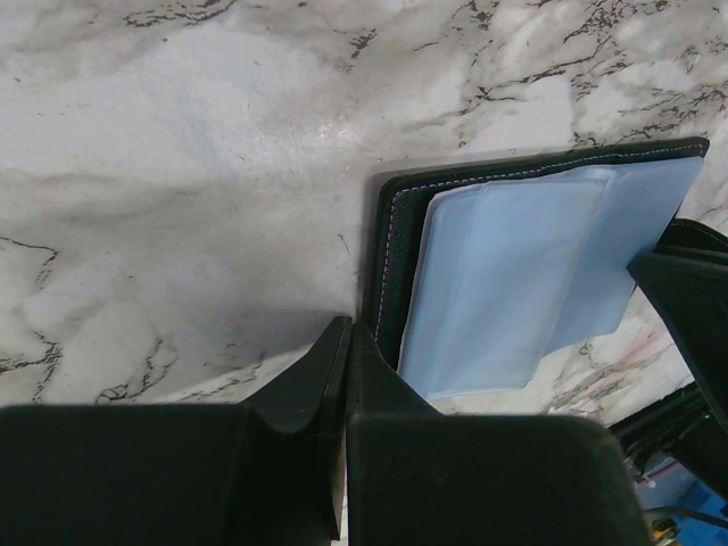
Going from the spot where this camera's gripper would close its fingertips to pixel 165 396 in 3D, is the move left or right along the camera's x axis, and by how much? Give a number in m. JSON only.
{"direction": "left", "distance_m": 0.054}

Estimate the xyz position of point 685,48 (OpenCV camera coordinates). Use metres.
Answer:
(0.111, -0.080, 0.154)

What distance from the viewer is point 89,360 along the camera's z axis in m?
0.116

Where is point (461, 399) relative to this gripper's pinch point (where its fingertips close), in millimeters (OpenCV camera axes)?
(53, 41, 69)

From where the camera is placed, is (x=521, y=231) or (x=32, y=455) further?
(x=521, y=231)

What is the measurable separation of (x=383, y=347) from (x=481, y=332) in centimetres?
4.1

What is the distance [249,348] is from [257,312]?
0.046 feet

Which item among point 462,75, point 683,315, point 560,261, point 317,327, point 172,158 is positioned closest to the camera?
point 172,158

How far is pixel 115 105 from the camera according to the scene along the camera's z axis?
88mm

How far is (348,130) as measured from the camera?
114 millimetres

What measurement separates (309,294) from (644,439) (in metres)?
0.402

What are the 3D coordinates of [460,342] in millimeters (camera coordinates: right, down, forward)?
(35, 24, 169)

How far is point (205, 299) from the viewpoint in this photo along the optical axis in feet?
0.399

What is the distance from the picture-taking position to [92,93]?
85mm

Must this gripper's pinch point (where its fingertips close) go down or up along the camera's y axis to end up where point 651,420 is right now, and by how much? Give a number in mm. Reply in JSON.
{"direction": "down", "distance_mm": 106}

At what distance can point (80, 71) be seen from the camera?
8.2 centimetres

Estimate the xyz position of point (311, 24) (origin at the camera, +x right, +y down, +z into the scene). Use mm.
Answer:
(-12, -55, 96)

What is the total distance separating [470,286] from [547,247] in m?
0.034

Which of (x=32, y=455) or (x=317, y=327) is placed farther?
(x=317, y=327)

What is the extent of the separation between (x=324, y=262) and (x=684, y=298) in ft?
0.515

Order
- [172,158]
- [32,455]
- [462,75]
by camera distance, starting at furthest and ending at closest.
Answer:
1. [462,75]
2. [172,158]
3. [32,455]

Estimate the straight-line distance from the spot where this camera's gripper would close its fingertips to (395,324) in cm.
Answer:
1.6

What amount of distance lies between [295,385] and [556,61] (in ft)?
0.391

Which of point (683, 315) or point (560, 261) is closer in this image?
point (560, 261)

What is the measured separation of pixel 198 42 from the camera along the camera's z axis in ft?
0.290

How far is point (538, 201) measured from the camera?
0.147 meters

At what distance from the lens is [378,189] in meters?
0.128
